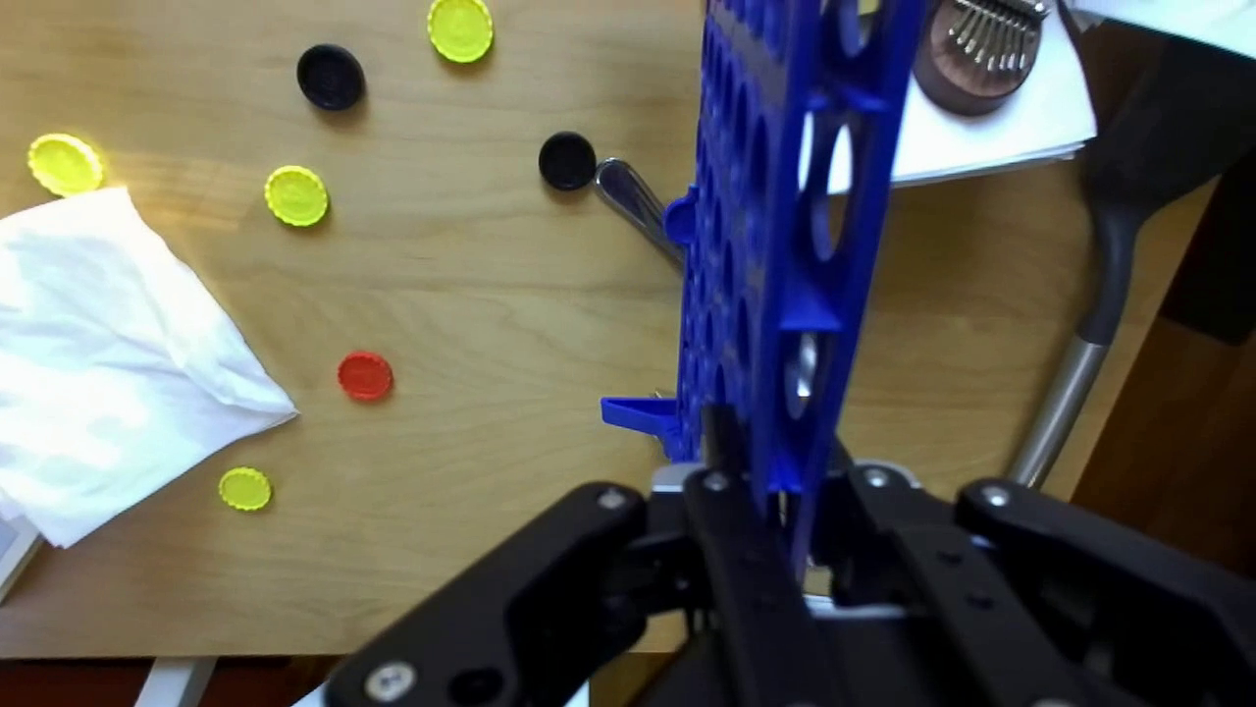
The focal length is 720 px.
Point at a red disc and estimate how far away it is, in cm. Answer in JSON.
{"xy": [365, 376], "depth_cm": 44.6}
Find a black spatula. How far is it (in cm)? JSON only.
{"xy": [1114, 257], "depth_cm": 42.9}
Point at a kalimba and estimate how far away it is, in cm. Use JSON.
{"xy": [967, 69], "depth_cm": 32.6}
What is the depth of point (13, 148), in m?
0.370
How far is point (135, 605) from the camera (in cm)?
51.9
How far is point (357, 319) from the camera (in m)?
0.430
